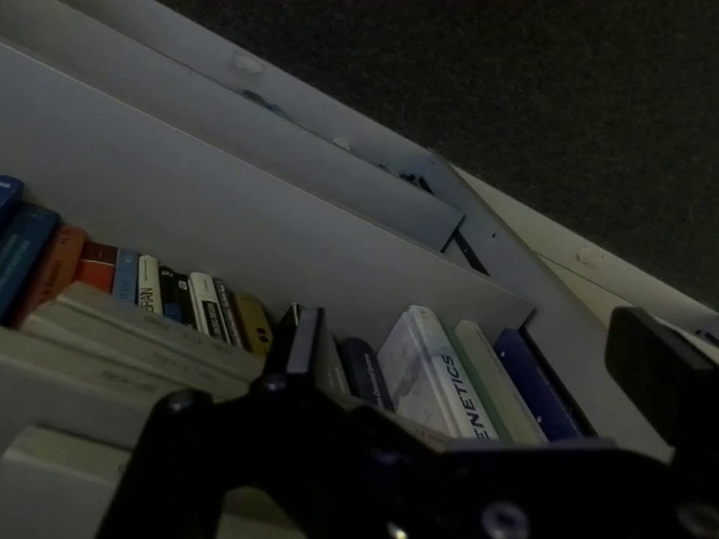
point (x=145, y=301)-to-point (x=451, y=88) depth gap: 0.81 metres
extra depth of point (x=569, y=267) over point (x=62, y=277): 0.96 metres
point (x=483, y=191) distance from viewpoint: 1.31 metres
